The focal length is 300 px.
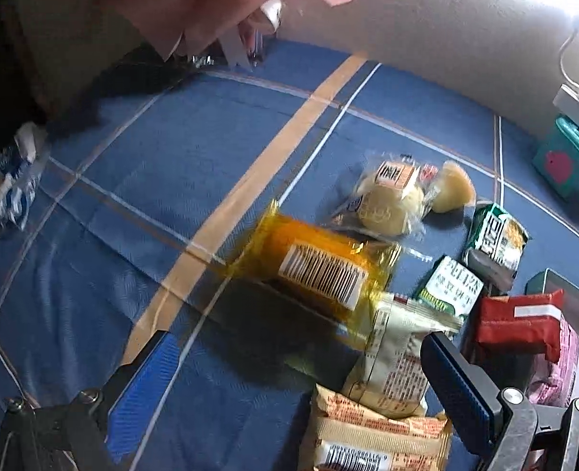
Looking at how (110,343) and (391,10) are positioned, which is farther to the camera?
(391,10)

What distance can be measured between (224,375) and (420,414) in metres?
0.135

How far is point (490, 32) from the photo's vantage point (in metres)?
0.252

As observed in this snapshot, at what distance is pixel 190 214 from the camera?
24.5 cm

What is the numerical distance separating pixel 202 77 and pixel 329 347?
376 mm

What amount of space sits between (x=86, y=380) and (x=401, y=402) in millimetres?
233

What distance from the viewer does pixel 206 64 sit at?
379mm

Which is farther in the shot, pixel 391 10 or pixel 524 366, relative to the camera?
pixel 391 10

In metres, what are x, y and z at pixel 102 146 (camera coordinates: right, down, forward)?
(-0.230, -0.112, 0.298)

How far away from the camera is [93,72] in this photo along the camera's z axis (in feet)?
1.322

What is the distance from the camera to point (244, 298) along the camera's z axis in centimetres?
21.0

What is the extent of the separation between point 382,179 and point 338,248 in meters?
0.070

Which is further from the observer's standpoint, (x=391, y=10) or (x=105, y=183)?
(x=391, y=10)

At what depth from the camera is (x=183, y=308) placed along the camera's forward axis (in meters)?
0.205

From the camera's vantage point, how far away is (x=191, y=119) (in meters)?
0.311

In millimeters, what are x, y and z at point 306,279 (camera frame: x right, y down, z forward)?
(10, 26, 169)

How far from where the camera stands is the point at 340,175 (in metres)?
0.266
